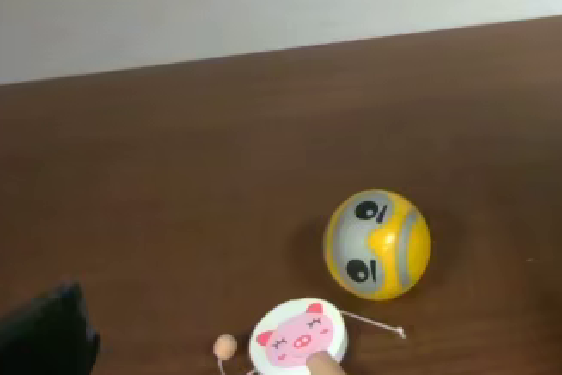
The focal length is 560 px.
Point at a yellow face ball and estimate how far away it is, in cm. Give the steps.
Location: (378, 231)
Endpoints: (339, 207), (414, 282)
Span in pixels = sqrt((414 - 339)**2 + (282 - 207)**2) = 106 px
Actual span ~ 5.5 cm
Distance = focal length * actual span / span in pixels = 560 * 5.5 / 106 = 29.1 cm
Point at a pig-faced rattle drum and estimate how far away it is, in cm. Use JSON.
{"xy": [298, 338], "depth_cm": 28.3}
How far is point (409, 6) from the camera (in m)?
0.62
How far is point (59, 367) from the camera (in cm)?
8.5
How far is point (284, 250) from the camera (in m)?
0.35
